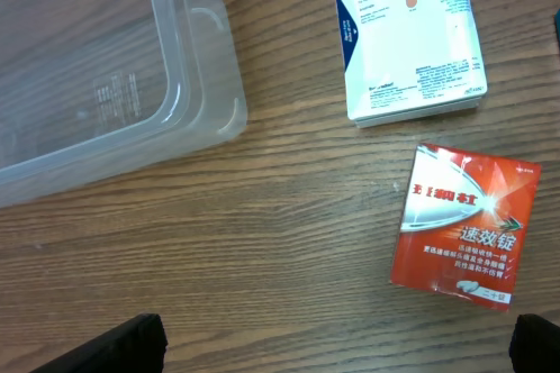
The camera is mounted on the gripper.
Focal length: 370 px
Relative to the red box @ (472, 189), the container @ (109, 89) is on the left in the image.
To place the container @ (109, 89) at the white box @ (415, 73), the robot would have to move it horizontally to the right in the image.
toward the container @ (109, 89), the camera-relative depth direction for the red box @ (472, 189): farther
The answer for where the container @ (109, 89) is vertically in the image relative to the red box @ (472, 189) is up.
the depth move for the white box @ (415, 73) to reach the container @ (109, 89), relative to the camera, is farther
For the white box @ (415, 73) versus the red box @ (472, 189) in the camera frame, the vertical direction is up.
